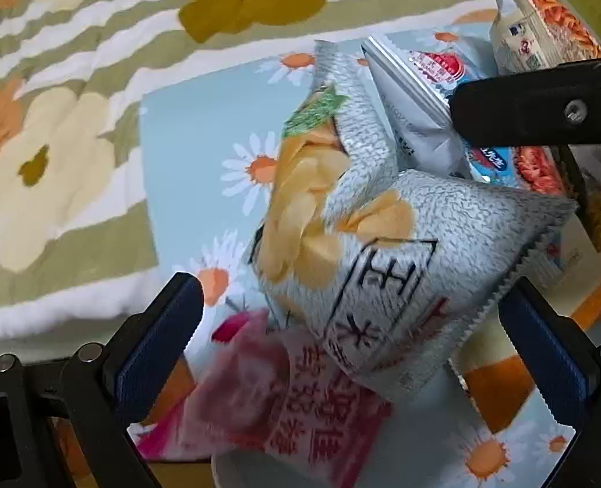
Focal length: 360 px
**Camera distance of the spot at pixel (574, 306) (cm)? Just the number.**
12.9

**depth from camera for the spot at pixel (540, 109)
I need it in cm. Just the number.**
7.3

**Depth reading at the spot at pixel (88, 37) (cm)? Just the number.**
48.4

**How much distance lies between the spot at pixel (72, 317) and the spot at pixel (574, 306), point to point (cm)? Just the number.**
46.1

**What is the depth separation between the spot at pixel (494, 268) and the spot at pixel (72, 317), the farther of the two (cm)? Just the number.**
27.1

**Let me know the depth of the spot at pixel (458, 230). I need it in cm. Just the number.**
9.2

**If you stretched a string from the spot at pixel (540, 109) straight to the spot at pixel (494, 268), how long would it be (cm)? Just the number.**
4.5

